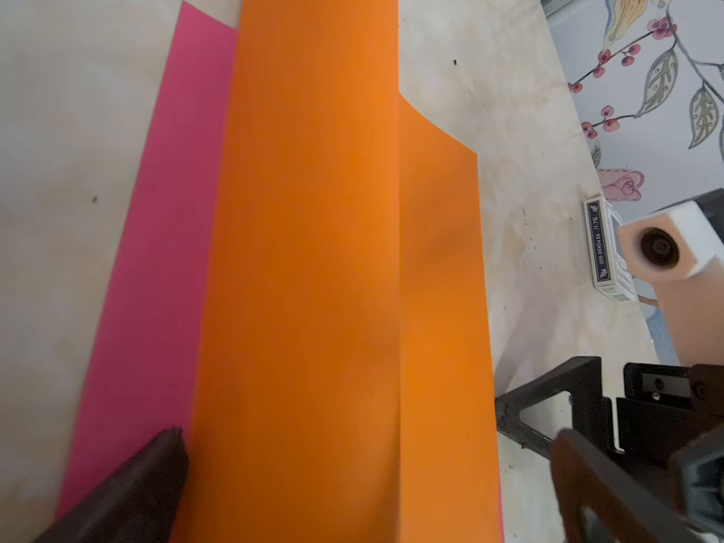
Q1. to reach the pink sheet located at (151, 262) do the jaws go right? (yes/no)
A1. no

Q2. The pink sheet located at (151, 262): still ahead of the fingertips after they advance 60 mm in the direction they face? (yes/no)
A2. no

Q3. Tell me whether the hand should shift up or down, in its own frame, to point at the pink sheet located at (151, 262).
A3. up

